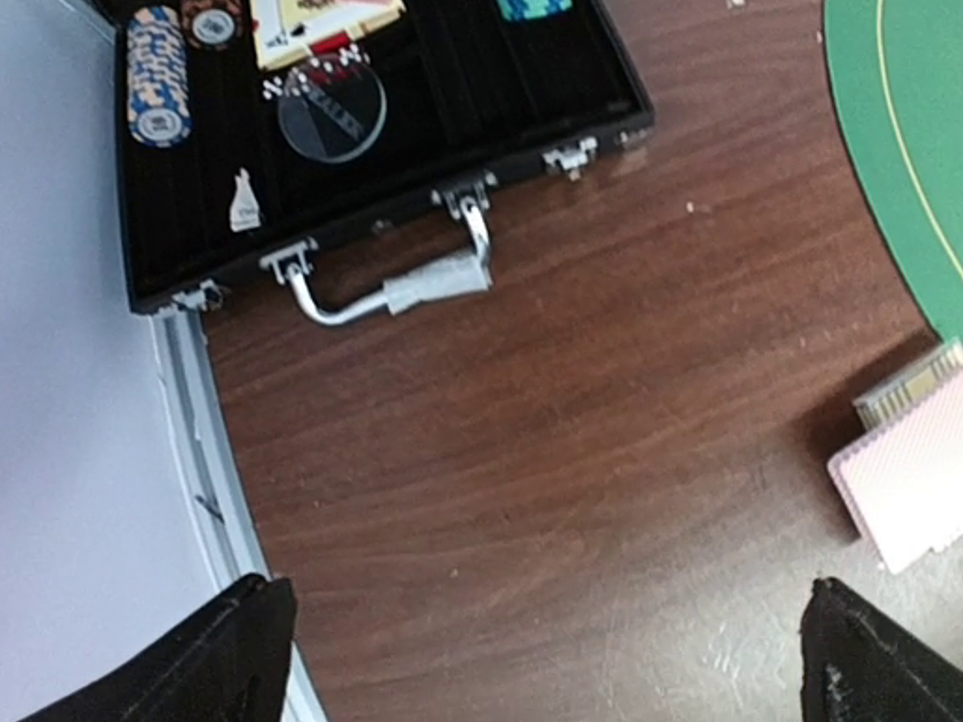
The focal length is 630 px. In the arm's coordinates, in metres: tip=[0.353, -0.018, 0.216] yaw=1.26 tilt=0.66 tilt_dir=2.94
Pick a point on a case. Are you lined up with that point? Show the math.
Case: at (500, 100)
Spot straight below the gripper: (576, 501)
Offset right in the image ≈ -0.039 m
Offset up in the image ≈ 0.203 m
Image right, in the arm's axes = (cos(yaw), sin(yaw)) = (cos(1.26), sin(1.26)) = (0.306, 0.952)
Image up, in the arm's axes = (-sin(yaw), cos(yaw)) = (-0.952, 0.306)
Move = offset right × image right + offset up × image up = -0.039 × (0.306, 0.952) + 0.203 × (-0.952, 0.306) = (-0.205, 0.025) m
Goal = tip + move = (0.353, -0.018) + (-0.205, 0.025) = (0.148, 0.007) m
Distance to move = √((-0.205)² + 0.025²) = 0.207 m
Lined up (within 0.02 m)? 0.207 ≥ 0.02, so no
